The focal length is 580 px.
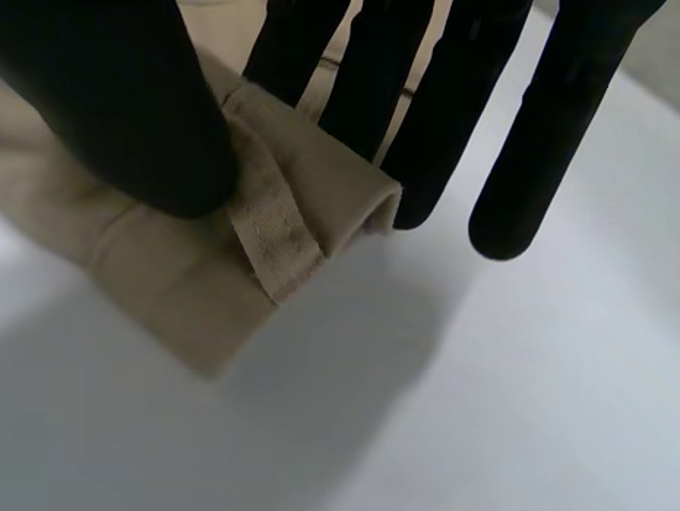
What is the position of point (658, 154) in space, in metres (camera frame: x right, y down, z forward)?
(0.233, -0.074, 0.425)

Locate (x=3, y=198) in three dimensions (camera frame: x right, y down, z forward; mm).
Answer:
(-78, -13, 130)

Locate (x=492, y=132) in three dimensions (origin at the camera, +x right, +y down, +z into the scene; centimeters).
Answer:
(7.8, -6.3, 29.8)

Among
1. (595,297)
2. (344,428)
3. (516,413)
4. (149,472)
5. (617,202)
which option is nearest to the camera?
(149,472)

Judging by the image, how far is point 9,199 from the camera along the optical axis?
130 mm

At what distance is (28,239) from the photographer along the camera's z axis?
129 mm

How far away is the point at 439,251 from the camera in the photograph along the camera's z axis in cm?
20.4

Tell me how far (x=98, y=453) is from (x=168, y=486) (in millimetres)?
15

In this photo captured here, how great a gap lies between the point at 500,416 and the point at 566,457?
2.2 centimetres

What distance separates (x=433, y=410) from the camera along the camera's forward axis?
154 mm

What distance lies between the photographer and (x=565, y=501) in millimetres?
154

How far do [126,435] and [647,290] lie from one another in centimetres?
23.3

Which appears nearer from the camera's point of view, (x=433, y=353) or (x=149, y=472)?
(x=149, y=472)

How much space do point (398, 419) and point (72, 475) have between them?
0.077 metres

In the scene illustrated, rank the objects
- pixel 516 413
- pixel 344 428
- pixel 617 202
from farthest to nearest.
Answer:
1. pixel 617 202
2. pixel 516 413
3. pixel 344 428

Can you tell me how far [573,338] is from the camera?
0.208 meters

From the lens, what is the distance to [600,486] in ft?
0.537

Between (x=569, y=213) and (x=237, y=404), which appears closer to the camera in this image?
(x=237, y=404)

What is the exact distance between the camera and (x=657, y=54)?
1.901 feet

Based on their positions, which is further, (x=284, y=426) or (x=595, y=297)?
(x=595, y=297)

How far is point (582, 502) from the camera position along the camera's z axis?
0.156 m

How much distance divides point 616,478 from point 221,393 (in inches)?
4.68
